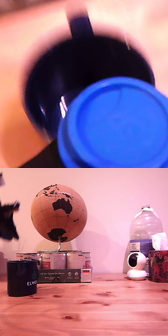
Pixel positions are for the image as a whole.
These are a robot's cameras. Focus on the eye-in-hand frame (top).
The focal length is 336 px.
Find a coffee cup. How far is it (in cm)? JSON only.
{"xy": [55, 84], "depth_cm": 26.3}
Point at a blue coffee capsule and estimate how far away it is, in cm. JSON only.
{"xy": [122, 137], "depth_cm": 8.2}
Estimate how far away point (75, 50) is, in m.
0.254
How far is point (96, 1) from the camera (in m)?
0.358
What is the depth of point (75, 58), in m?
0.260
